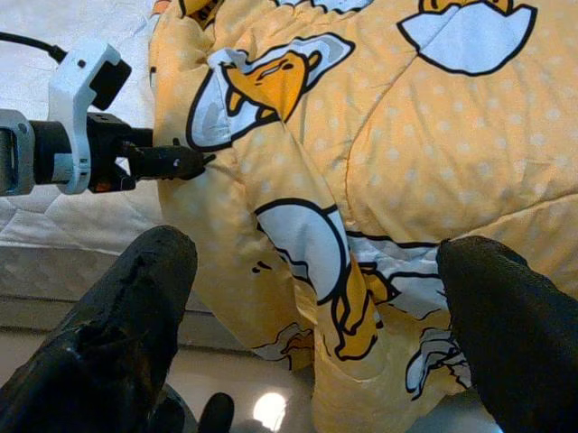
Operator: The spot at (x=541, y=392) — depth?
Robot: 2.5 inches
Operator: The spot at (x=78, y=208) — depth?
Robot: 18.3 inches
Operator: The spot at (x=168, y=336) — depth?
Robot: 3.0 inches
